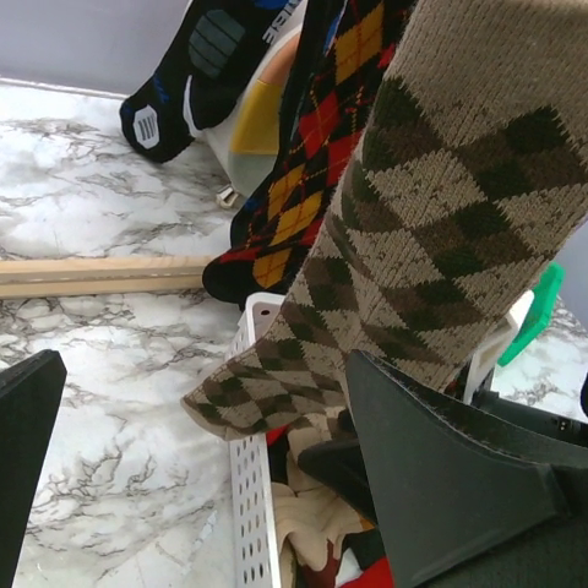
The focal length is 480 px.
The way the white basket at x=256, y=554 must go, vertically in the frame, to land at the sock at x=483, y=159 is up.
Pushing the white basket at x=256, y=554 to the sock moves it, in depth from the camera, closer
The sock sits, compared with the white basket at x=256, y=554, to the right in the photo.
